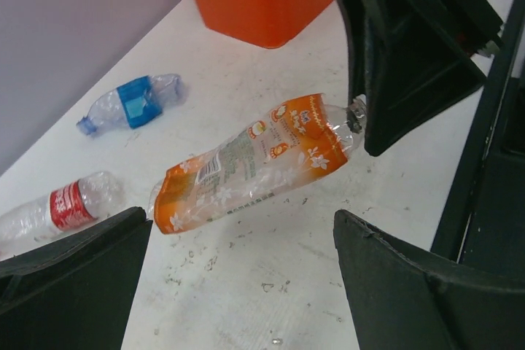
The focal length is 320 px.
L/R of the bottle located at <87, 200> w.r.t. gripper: left
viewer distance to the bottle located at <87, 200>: 45 centimeters
